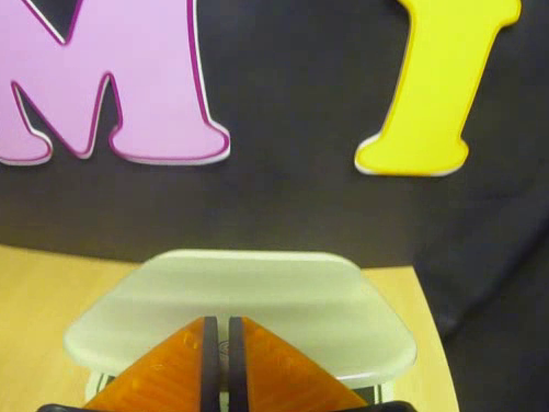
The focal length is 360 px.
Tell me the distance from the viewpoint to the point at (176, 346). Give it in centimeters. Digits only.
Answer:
12.2
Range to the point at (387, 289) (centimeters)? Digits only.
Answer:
62.9
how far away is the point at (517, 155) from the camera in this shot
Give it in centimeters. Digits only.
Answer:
42.4
